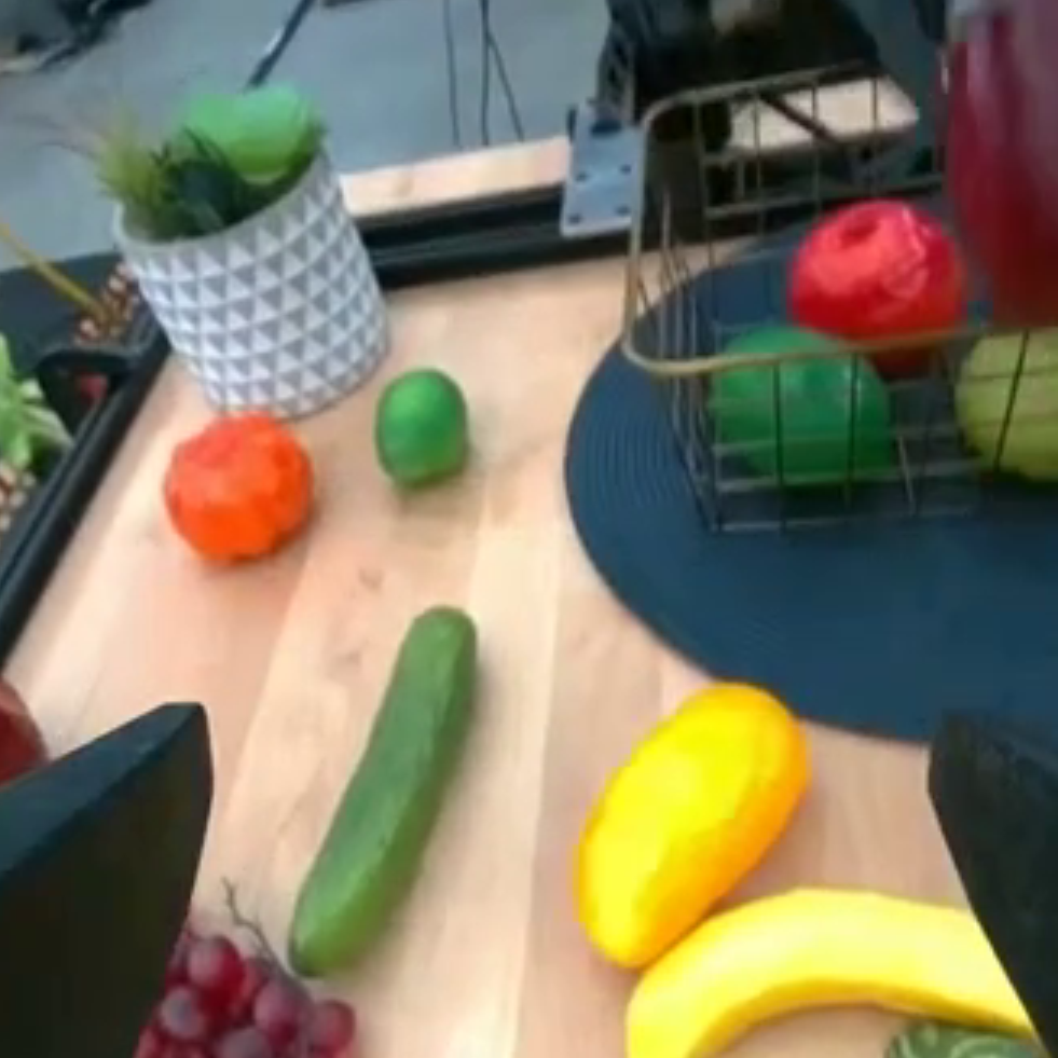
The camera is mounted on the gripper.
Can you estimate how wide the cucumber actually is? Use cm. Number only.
4
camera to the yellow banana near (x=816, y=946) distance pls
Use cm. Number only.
33
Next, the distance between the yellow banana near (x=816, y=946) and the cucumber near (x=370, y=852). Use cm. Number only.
16
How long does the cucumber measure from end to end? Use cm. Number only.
16
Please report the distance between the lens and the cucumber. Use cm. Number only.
39
